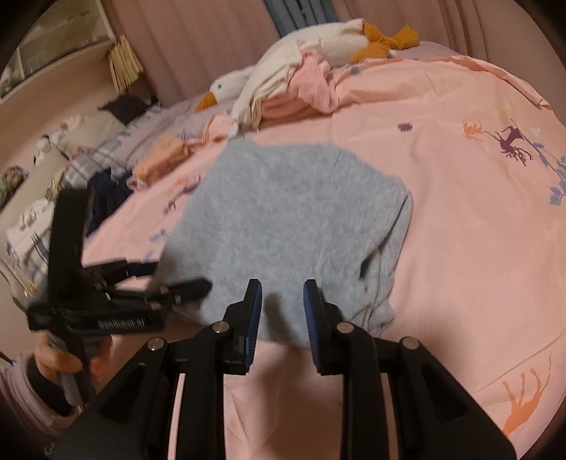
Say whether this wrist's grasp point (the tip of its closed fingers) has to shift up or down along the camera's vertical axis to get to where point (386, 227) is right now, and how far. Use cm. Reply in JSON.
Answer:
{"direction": "up", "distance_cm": 4.0}

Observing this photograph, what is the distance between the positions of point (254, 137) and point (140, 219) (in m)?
0.33

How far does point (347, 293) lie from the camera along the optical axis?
0.404ft

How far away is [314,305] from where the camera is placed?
94mm

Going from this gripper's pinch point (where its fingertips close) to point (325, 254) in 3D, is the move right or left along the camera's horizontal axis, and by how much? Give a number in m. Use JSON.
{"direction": "right", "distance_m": 0.029}

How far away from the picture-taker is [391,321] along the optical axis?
0.12 m

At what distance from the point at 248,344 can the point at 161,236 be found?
0.31 meters

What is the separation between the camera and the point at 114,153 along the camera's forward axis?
792mm

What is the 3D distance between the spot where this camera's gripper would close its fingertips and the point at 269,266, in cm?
4.5

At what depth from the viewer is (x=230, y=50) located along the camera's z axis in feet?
3.16

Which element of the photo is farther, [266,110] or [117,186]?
[117,186]

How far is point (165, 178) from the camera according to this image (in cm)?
52.4

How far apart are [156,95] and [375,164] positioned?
175.1 cm

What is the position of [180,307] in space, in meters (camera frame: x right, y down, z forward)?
(-0.092, 0.067, 0.168)

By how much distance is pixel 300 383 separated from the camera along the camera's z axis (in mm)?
116

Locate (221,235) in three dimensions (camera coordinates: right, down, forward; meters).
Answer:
(-0.060, 0.004, 0.204)

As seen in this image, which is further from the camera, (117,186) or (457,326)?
(117,186)

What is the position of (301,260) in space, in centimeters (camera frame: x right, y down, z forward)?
(1.3, 2.2, 16.3)

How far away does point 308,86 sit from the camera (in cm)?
35.4

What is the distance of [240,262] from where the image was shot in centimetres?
18.4

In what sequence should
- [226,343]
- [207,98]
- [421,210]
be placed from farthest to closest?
[207,98] → [421,210] → [226,343]

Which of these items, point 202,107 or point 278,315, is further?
point 202,107

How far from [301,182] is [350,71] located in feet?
1.40

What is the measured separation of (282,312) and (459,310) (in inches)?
4.94

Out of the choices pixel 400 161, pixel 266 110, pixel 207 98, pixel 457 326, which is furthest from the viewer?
pixel 207 98

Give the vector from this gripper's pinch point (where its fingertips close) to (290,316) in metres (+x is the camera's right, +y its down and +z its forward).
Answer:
(0.003, 0.021, 0.010)

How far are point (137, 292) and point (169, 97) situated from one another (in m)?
1.71
